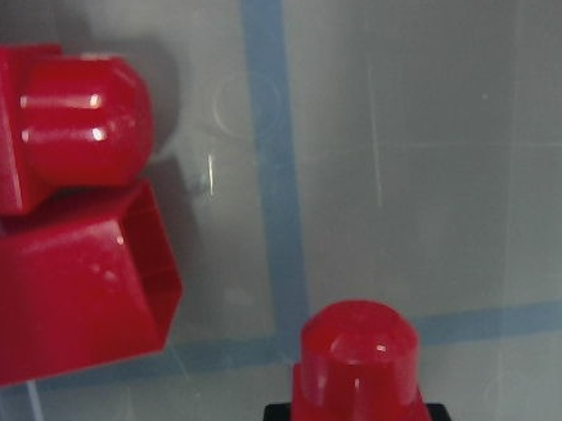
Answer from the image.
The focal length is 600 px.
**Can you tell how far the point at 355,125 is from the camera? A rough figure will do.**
155mm.

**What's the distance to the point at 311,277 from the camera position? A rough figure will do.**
165mm.

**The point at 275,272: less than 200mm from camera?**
Yes.

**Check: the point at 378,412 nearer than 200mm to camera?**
Yes.

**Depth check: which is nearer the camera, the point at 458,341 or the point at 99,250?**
The point at 99,250.

